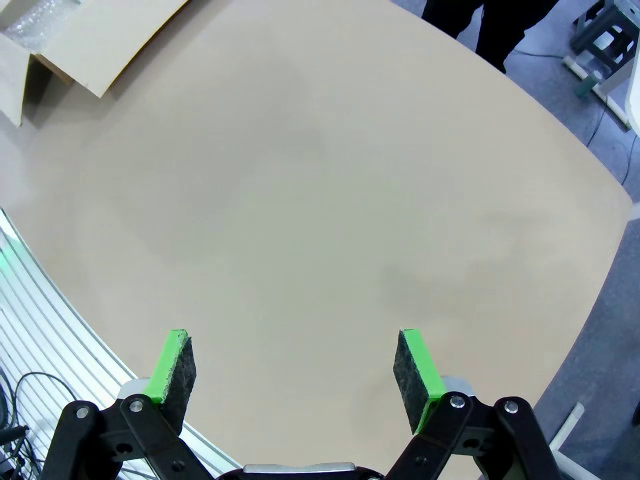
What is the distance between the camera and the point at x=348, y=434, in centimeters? Around 36.5 cm.
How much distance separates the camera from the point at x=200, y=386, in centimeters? Around 37.4 cm.
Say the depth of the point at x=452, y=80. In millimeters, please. Around 412 mm.
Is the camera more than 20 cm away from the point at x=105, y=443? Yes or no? No.
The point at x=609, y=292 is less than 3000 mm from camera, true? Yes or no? Yes.
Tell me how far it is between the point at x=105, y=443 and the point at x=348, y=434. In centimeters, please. Around 33.6 cm.
